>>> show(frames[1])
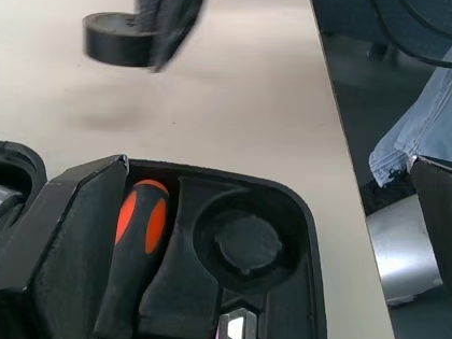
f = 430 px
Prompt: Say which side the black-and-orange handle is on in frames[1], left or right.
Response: left

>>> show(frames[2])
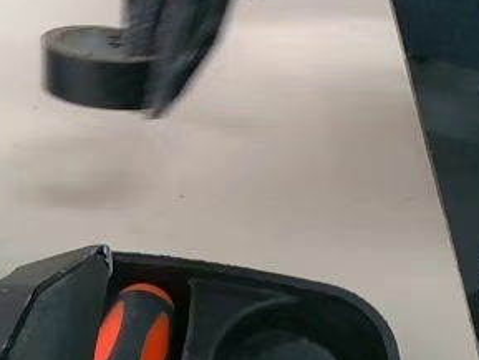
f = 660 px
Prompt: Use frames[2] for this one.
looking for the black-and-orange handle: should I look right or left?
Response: left

